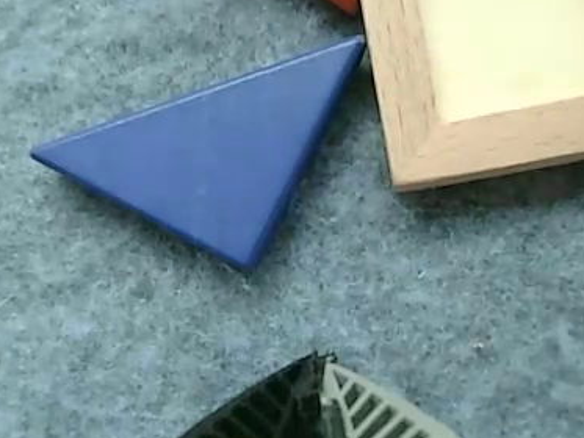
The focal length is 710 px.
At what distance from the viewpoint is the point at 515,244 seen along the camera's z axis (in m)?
0.129

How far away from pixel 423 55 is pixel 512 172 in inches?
1.05

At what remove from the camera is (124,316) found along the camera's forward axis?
0.140 m

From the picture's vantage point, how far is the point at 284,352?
0.440ft

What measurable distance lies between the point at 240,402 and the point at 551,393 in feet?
0.188

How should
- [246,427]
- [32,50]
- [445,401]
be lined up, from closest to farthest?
[246,427] → [445,401] → [32,50]

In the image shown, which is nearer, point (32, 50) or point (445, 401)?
point (445, 401)

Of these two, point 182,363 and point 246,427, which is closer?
point 246,427

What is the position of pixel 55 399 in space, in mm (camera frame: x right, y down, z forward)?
(-46, 35, 140)

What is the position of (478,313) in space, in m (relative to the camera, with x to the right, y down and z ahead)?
(0.035, 0.018, 0.129)

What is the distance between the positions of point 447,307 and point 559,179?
0.104 feet

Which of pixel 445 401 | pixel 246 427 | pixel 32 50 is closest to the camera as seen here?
pixel 246 427

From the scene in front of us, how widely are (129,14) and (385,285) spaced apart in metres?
0.074

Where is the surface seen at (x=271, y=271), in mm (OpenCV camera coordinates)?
(-4, 10, 136)

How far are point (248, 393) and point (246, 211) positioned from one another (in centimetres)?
3.3

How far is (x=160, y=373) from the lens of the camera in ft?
0.451

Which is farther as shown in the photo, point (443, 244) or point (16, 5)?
point (16, 5)

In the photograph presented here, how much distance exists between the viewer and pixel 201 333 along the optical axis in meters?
0.137

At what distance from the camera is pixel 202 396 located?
0.135 m

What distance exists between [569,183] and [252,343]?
6.7 cm

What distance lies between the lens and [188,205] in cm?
13.0

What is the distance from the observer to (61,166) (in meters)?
0.134

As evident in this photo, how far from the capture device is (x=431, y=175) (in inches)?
4.89
